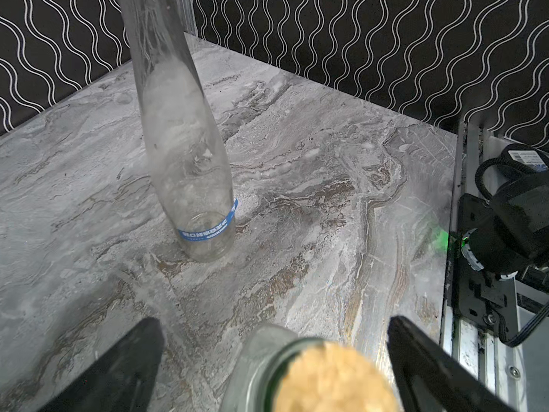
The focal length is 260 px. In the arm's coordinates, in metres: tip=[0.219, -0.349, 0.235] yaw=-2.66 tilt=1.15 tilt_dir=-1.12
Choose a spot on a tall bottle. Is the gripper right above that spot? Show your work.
Tall bottle: pixel (184, 146)
Where the gripper would land: (263, 382)
Gap right in the image ≈ -0.070 m
Gap up in the image ≈ 0.129 m
Image right, in the arm's axes = (cos(yaw), sin(yaw)) = (cos(-2.66), sin(-2.66)) = (-0.886, -0.463)
Image up, in the arm's axes = (-sin(yaw), cos(yaw)) = (0.463, -0.886)
Move = gap right × image right + gap up × image up = -0.070 × (-0.886, -0.463) + 0.129 × (0.463, -0.886) = (0.122, -0.082) m
Target = tip + move = (0.219, -0.349) + (0.122, -0.082) = (0.341, -0.431) m
Distance to move = √(0.122² + (-0.082)²) = 0.147 m
Lined up (within 0.02 m)? 0.147 ≥ 0.02, so no
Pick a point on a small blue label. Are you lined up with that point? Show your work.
Small blue label: pixel (207, 234)
Where the gripper would land: (263, 382)
Gap right in the image ≈ -0.066 m
Gap up in the image ≈ 0.117 m
Image right, in the arm's axes = (cos(yaw), sin(yaw)) = (cos(-2.66), sin(-2.66)) = (-0.886, -0.463)
Image up, in the arm's axes = (-sin(yaw), cos(yaw)) = (0.463, -0.886)
Move = gap right × image right + gap up × image up = -0.066 × (-0.886, -0.463) + 0.117 × (0.463, -0.886) = (0.113, -0.073) m
Target = tip + move = (0.219, -0.349) + (0.113, -0.073) = (0.332, -0.422) m
Distance to move = √(0.113² + (-0.073)²) = 0.135 m
Lined up (within 0.02 m)? 0.135 ≥ 0.02, so no
